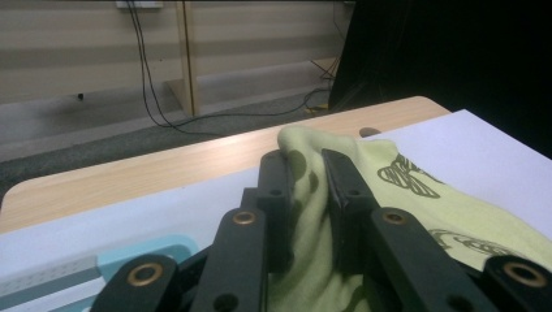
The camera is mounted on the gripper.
Which is at a greater distance from the camera, point [244, 112] or point [320, 83]? Answer in JSON. -> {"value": "point [320, 83]"}
Compute the depth difference, point [340, 52] minus point [477, 147]. (Unit: meters) Answer in JSON. -> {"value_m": 1.29}
what is distance of point [294, 77] to the camera
(Unit: meters) Answer in JSON. -> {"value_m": 2.07}
what is distance of point [288, 46] to the camera
(Unit: meters) Answer in JSON. -> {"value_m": 1.57}
Check whether the distance from the camera to point [181, 95] exceeds 1.1m. Answer in JSON. -> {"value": true}
how far away is point [181, 95] from point [244, 112]
(Unit: meters) Answer in JSON. -> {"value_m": 0.36}
